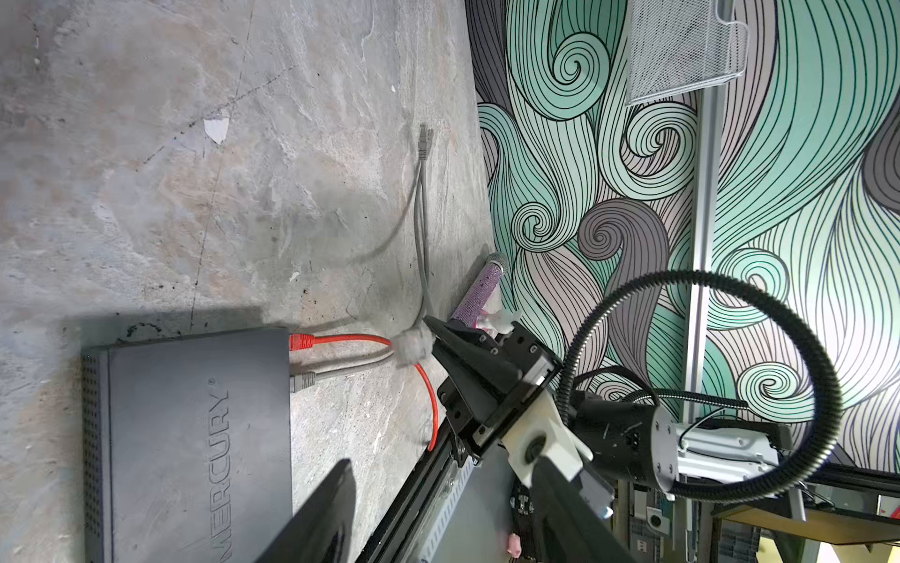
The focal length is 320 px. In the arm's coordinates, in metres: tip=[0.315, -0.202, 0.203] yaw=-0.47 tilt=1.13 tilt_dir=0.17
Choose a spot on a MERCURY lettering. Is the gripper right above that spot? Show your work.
MERCURY lettering: at (217, 468)
Going straight down, the gripper lands at: (176, 403)
Error right in the picture ≈ 0.024 m
Error up in the picture ≈ -0.041 m
Picture right, in the arm's axes = (cos(yaw), sin(yaw)) = (cos(-0.47), sin(-0.47)) = (0.892, -0.453)
Picture up, in the arm's axes = (-sin(yaw), cos(yaw)) = (0.453, 0.892)
Move = error right × picture right + error up × picture up = 0.024 × (0.892, -0.453) + (-0.041) × (0.453, 0.892) = (0.003, -0.047) m
New position = tip + move = (0.315, -0.202) + (0.003, -0.047) = (0.318, -0.249) m
Length of the move = √(0.003² + (-0.047)²) = 0.047 m
Lined up (within 0.02 m)? 0.047 ≥ 0.02, so no
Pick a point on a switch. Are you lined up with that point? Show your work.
Switch: at (195, 439)
Going straight down, the gripper lands at: (176, 403)
Error right in the picture ≈ 0.011 m
Error up in the picture ≈ -0.021 m
Picture right, in the arm's axes = (cos(yaw), sin(yaw)) = (cos(-0.47), sin(-0.47)) = (0.892, -0.453)
Picture up, in the arm's axes = (-sin(yaw), cos(yaw)) = (0.453, 0.892)
Move = error right × picture right + error up × picture up = 0.011 × (0.892, -0.453) + (-0.021) × (0.453, 0.892) = (0.000, -0.024) m
New position = tip + move = (0.315, -0.202) + (0.000, -0.024) = (0.315, -0.226) m
Length of the move = √(0.000² + (-0.024)²) = 0.024 m
Lined up (within 0.02 m)? 0.024 ≥ 0.02, so no
